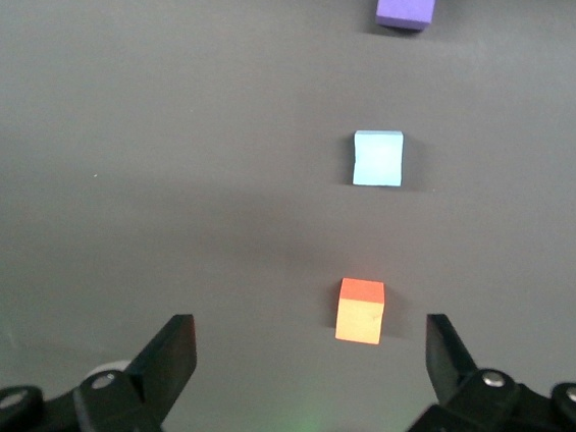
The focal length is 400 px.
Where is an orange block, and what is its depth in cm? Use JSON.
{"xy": [361, 305], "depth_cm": 53.8}
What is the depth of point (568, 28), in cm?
48.3
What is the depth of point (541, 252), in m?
0.548
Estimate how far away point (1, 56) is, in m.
0.568
